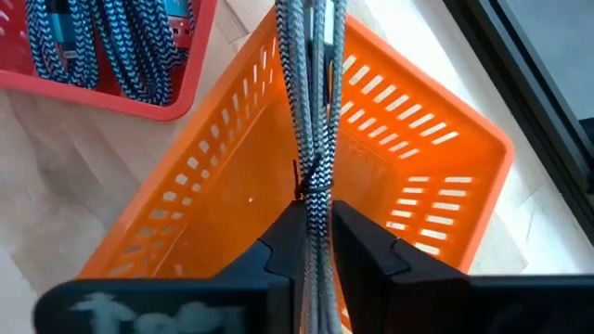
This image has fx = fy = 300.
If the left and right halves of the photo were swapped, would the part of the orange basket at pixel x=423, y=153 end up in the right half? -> no
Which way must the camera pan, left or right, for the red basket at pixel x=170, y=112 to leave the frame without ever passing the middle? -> right
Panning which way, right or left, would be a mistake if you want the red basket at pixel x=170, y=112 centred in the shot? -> right
